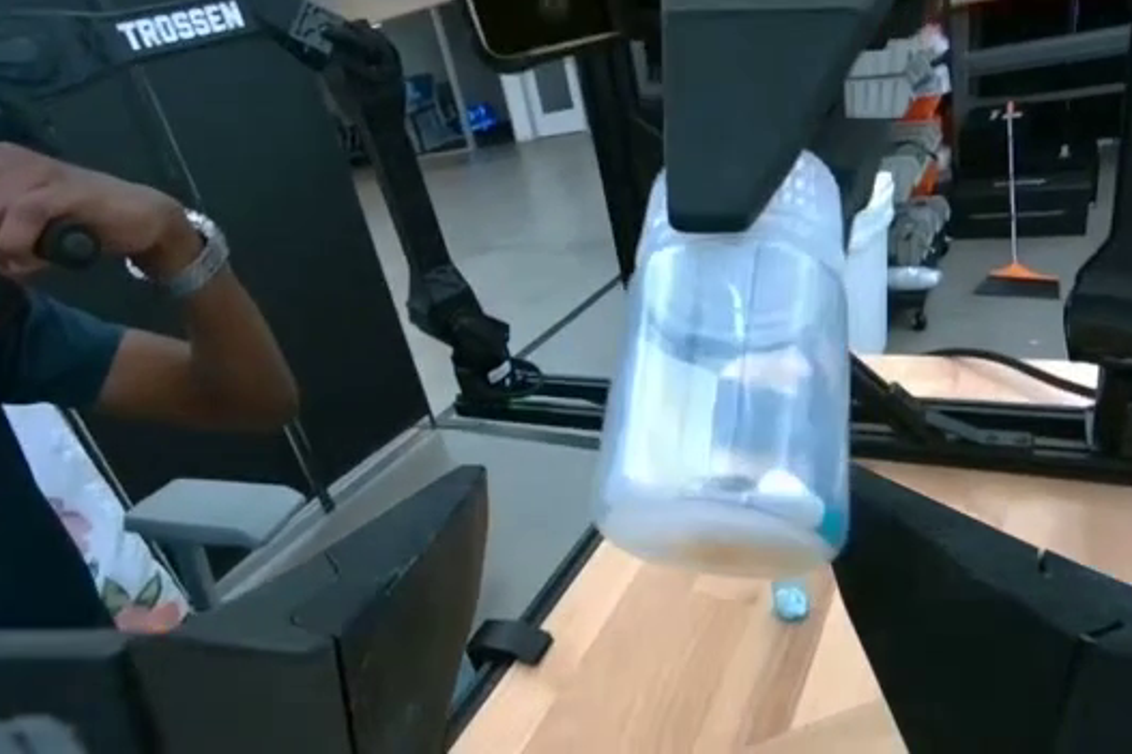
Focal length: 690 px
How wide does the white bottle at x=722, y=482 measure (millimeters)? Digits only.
31
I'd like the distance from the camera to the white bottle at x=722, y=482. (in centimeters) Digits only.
9
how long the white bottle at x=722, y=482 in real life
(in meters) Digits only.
0.05
